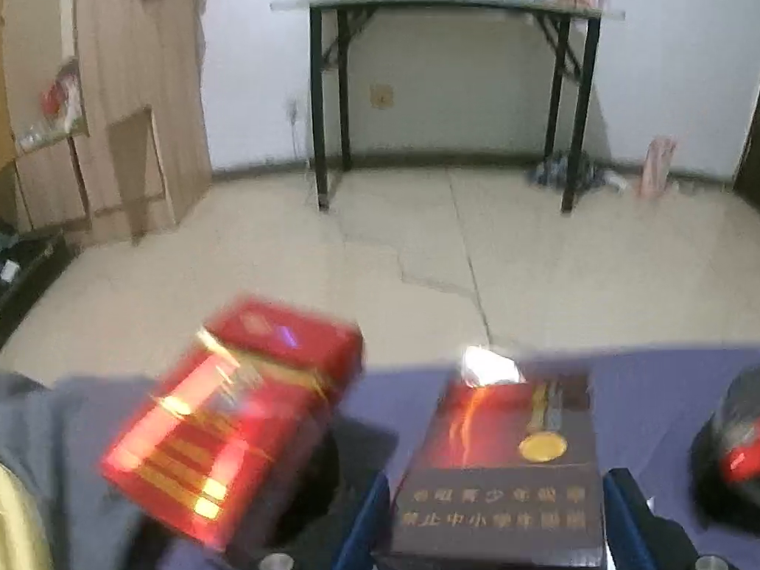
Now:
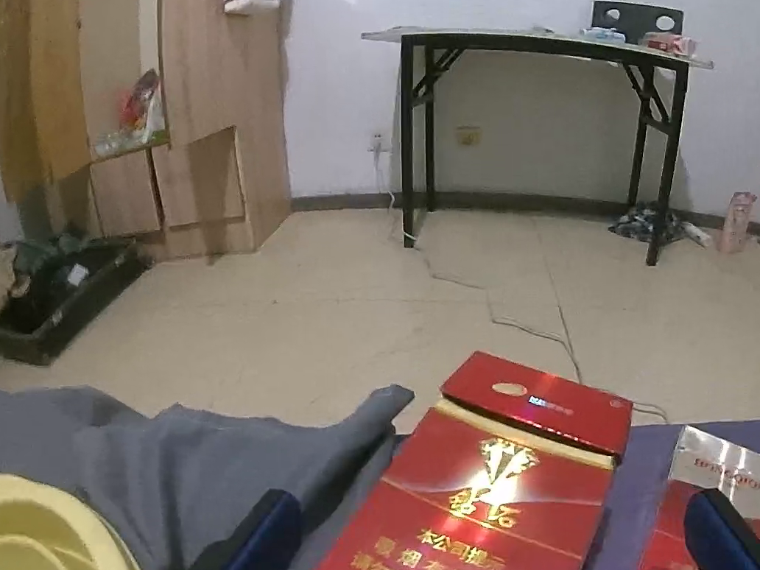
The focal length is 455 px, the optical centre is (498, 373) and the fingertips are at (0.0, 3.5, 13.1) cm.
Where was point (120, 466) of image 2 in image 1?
[22, 429]
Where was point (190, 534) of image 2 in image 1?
[72, 477]
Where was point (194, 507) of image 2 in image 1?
[75, 454]
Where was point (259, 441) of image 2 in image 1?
[127, 394]
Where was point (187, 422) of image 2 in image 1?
[77, 388]
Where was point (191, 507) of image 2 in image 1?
[73, 455]
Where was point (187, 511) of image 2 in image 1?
[71, 459]
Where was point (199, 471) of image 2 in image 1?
[82, 426]
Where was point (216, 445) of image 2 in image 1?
[95, 403]
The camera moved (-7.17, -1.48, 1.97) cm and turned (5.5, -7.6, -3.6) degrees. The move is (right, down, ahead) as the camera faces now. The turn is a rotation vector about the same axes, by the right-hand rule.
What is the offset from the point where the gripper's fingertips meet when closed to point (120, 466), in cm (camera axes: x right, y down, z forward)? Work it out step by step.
Match in image 1: (22, 429)
Lens distortion: too large to triangulate
Depth ≈ 17.0 cm
Right of the camera ≈ -19.5 cm
Down from the camera ≈ 4.8 cm
From the fingertips = (right, down, depth) - fingertips = (-19.5, 4.8, 17.0) - (0.0, 3.5, 13.1) = (-19.5, 1.3, 3.9) cm
Between the fingers? no
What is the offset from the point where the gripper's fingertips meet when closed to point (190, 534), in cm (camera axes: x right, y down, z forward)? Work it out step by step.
Match in image 1: (72, 477)
Lens distortion: too large to triangulate
Depth ≈ 15.8 cm
Right of the camera ≈ -13.7 cm
Down from the camera ≈ 7.1 cm
From the fingertips = (right, down, depth) - fingertips = (-13.7, 7.1, 15.8) - (0.0, 3.5, 13.1) = (-13.7, 3.6, 2.7) cm
Between the fingers? no
